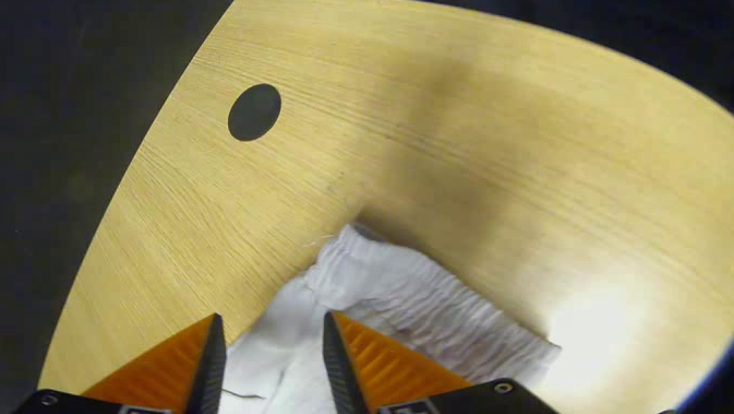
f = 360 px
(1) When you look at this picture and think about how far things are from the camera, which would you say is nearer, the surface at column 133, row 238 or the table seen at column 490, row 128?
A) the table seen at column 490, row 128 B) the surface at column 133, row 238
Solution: A
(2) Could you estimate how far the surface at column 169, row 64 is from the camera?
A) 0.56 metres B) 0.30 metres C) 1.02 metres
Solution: B
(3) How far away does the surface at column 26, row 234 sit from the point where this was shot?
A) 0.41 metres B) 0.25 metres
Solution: B
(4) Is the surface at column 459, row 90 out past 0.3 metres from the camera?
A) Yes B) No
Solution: B
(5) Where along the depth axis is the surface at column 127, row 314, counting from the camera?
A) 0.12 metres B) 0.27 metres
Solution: B
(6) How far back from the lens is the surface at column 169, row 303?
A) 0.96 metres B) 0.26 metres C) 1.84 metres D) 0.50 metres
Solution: B
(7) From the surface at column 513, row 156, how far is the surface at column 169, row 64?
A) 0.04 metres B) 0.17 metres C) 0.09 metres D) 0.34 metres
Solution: D
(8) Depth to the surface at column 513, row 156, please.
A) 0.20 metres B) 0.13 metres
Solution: A
